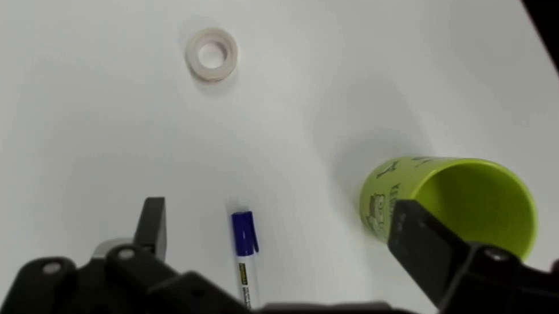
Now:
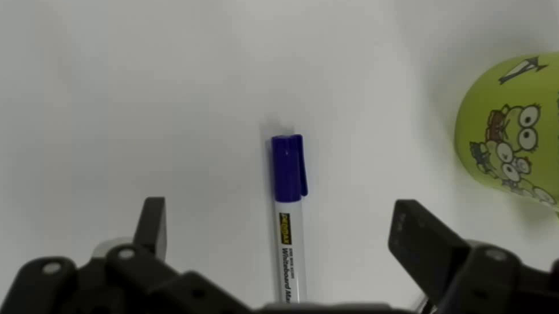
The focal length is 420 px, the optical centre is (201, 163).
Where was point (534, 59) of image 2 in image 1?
[396, 162]
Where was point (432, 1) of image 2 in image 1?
[333, 124]
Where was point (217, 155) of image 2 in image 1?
[198, 225]
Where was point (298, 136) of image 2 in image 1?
[250, 212]
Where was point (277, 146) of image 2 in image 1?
[235, 218]
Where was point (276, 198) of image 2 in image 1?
[237, 254]
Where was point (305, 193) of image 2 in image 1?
[257, 250]
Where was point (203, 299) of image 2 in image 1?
on the gripper
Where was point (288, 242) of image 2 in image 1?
[245, 283]
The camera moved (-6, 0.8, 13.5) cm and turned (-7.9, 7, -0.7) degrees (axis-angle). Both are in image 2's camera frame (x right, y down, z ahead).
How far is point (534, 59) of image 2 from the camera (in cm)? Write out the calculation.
Match in image 1: (396, 162)
Lens distortion: small
With the camera's turn undone = (396, 162) rotated by (7.9, -7, 0.7) degrees = (338, 107)
Parallax in x = 338 - 534 = -196 px
Pixels from centre = 338 - 201 = 137 px
Depth = (focal length × move right - pixels from centre × move ahead) / parallax = (420 × (-6) - 137 × 13.5) / (-196) = (-2520 - 1849.5) / (-196) = -4369.5 / (-196) = 22.3 cm
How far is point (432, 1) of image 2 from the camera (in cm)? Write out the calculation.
Match in image 1: (333, 124)
Lens distortion: small
With the camera's turn undone = (333, 124) rotated by (7.9, -7, 0.7) degrees = (281, 68)
Parallax in x = 281 - 432 = -151 px
Pixels from centre = 281 - 201 = 80 px
Depth = (focal length × move right - pixels from centre × move ahead) / parallax = (420 × (-6) - 80 × 13.5) / (-151) = (-2520 - 1080) / (-151) = -3600 / (-151) = 23.8 cm
